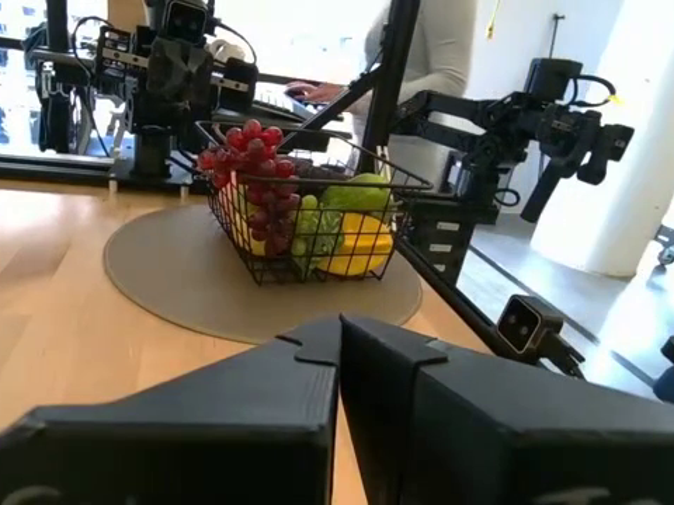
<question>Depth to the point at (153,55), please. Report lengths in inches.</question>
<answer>about 19.6in</answer>
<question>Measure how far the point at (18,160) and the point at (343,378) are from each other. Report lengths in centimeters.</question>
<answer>about 78.3cm</answer>
